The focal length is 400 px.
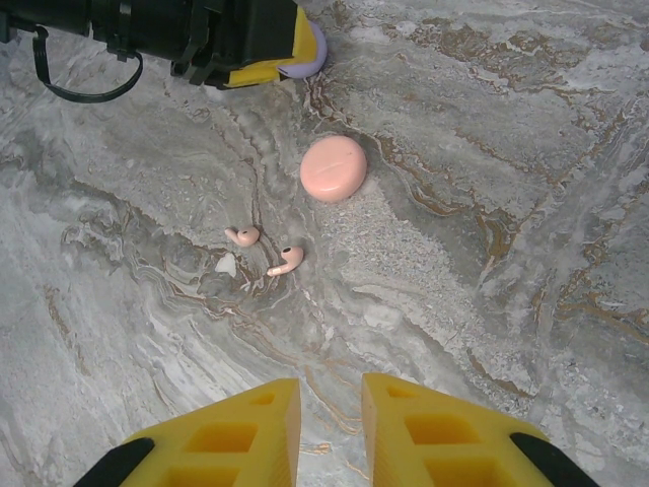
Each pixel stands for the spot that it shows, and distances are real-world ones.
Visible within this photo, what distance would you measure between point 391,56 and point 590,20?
0.131 m

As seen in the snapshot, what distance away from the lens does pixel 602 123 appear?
0.761 feet

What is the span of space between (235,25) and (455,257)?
0.208 m

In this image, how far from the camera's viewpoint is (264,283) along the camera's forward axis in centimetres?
29.7

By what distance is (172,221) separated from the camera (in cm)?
35.4

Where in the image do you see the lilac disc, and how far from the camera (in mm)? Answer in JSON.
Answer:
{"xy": [321, 49], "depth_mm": 314}

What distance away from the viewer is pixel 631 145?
0.223 m

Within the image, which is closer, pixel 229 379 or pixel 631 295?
pixel 631 295

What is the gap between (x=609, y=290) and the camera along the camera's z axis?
207mm

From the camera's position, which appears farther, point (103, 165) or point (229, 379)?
point (103, 165)

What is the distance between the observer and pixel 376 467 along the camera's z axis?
0.076 m

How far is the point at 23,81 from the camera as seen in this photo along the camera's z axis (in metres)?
0.554

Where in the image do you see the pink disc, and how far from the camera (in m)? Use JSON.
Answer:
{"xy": [333, 167], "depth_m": 0.276}

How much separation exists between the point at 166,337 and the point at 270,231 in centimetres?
12.1

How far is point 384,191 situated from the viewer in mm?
278

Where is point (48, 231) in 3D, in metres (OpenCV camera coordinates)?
(-0.303, -0.013, 0.428)

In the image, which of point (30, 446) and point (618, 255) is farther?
point (30, 446)

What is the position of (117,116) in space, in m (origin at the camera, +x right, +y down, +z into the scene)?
(-0.232, -0.142, 0.438)

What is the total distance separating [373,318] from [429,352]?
0.040 m
